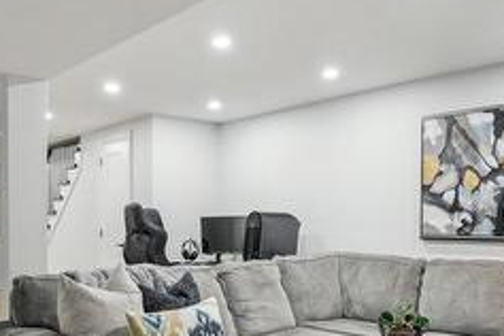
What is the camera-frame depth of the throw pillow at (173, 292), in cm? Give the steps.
Opposite edges: (142, 301), (197, 286)
Real span parallel to the image plane: about 30.6 cm
Span in pixels = sqrt((197 - 142)^2 + (301 - 286)^2) = 57 px
Focal length: about 530 px
Depth = focal length * real span / span in pixels = 530 * 30.6 / 57 = 284.5 cm
